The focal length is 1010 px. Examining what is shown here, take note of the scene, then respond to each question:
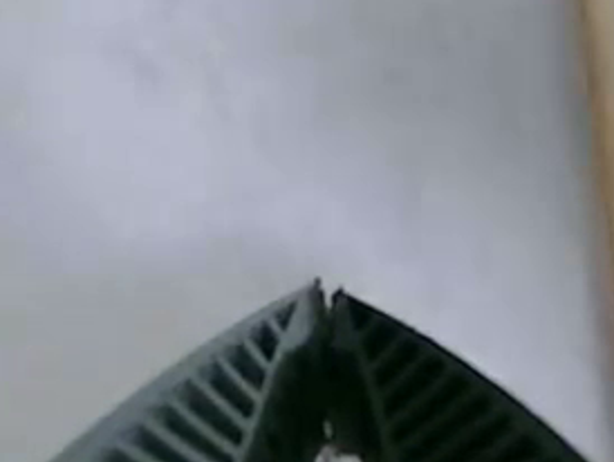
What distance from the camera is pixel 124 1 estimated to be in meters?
0.151

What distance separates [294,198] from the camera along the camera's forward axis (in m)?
0.142

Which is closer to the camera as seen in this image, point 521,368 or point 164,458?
point 164,458

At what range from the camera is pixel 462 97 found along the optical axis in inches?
5.45

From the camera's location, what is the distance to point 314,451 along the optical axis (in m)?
0.121

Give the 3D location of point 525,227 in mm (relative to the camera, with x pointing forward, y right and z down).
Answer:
(135, 29, 0)

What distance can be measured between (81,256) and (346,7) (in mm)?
52

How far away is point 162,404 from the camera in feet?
0.345

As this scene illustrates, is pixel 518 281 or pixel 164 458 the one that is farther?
pixel 518 281

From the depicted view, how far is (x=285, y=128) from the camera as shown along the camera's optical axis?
0.471 ft

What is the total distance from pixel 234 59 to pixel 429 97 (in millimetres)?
29

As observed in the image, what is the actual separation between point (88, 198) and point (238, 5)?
0.116 ft

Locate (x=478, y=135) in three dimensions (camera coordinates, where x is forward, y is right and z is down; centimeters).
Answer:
(13.7, 2.4, -1.3)

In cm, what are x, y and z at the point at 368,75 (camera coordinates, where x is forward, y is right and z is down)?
(14.2, 0.9, -2.2)

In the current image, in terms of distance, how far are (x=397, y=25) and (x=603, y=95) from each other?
3.0cm

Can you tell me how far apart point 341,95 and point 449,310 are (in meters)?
0.034

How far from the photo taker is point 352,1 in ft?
0.469

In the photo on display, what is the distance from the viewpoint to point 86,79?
15.1cm

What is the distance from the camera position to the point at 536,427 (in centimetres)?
9.8

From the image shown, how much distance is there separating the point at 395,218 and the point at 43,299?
0.051m
